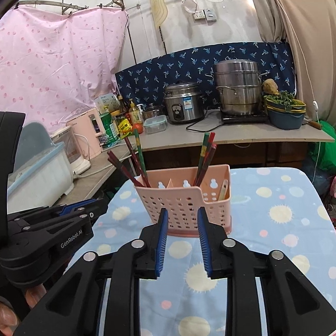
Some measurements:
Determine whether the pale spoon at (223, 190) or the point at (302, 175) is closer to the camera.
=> pale spoon at (223, 190)
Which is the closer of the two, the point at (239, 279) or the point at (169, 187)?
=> point at (239, 279)
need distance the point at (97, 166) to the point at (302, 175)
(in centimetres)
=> 82.5
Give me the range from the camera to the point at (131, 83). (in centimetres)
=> 121.5
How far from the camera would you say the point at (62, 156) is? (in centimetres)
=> 49.2
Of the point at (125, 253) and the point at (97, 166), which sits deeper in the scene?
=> point at (97, 166)
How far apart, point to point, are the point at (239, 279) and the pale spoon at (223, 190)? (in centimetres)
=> 27.9
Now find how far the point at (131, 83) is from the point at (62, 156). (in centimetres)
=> 99.3
